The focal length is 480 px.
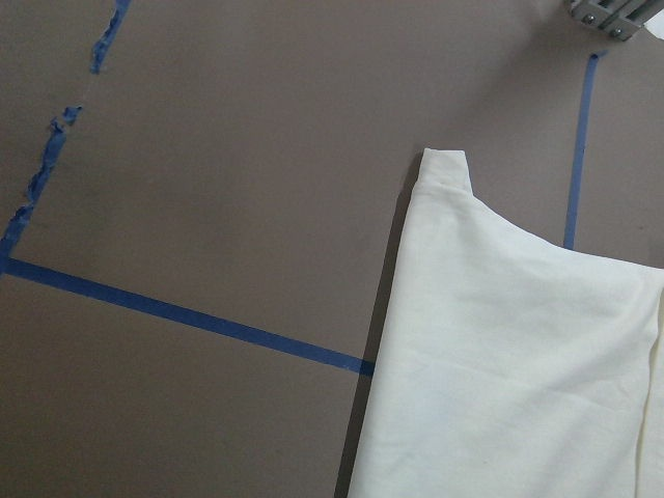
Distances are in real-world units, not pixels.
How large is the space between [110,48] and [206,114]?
82mm

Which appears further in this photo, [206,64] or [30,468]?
[206,64]

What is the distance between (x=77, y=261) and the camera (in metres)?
0.308

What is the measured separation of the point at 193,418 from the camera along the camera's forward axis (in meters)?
0.306

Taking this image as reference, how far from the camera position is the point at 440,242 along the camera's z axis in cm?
37.7

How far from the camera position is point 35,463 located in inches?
11.03

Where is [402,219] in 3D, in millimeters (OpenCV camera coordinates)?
(54, -25, 375)

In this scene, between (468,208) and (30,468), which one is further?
(468,208)

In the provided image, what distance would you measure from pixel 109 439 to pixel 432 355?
0.722ft

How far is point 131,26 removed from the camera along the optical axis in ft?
1.154

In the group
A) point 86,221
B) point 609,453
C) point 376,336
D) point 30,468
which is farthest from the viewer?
point 609,453

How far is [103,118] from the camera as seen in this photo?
333mm

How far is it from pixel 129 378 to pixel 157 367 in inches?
0.68

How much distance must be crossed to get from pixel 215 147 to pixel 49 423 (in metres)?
0.206

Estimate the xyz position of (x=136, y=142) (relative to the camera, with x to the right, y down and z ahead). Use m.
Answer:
(-0.136, -0.076, 0.335)

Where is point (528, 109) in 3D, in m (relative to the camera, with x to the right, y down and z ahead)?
(0.174, -0.127, 0.429)

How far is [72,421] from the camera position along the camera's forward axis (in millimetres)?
289

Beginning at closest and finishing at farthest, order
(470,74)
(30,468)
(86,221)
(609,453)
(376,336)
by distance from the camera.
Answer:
(30,468)
(86,221)
(376,336)
(609,453)
(470,74)

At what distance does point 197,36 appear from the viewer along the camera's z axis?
14.30 inches

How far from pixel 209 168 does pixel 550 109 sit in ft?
1.008

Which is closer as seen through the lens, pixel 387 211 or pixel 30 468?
pixel 30 468

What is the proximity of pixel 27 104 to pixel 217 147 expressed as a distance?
4.97 inches

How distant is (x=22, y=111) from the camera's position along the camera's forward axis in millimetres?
320
